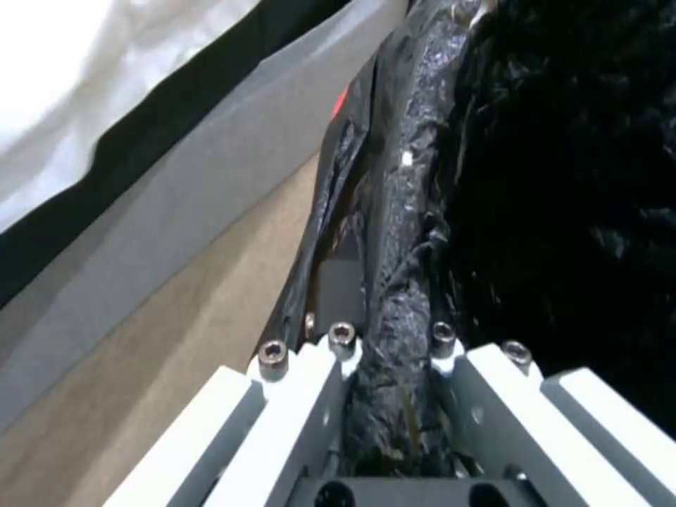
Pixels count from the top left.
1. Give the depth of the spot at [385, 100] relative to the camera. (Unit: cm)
14.9 centimetres
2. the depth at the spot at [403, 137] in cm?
12.4 centimetres
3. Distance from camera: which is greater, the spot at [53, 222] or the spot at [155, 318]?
the spot at [155, 318]
